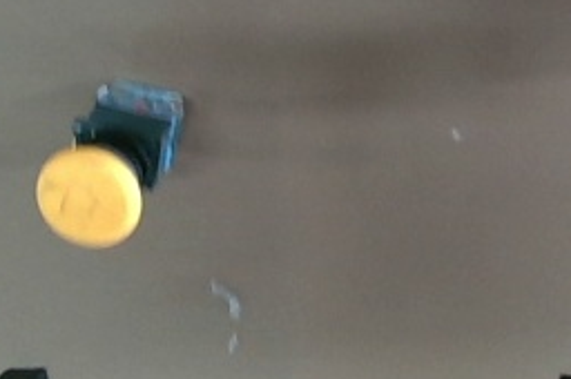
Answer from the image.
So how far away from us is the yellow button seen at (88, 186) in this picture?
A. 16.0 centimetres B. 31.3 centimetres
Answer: B
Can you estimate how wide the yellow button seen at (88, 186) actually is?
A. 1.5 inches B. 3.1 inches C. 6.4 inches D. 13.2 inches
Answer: A
